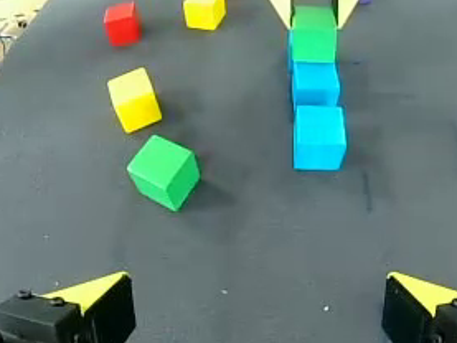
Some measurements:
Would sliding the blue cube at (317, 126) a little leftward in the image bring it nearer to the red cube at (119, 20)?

Yes.

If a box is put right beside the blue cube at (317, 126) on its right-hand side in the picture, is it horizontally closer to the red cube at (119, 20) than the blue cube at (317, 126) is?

No.

